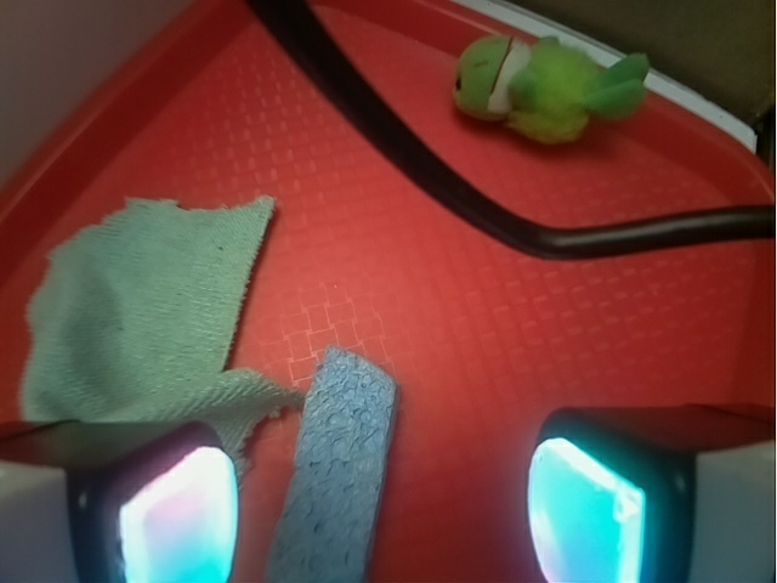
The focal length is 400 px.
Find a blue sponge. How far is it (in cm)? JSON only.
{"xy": [322, 543], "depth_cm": 10.5}
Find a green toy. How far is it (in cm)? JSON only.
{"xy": [543, 88], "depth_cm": 14.8}
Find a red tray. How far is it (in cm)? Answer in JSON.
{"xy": [494, 337], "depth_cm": 14.7}
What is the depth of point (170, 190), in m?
0.165
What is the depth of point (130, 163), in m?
0.169
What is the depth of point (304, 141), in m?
0.174
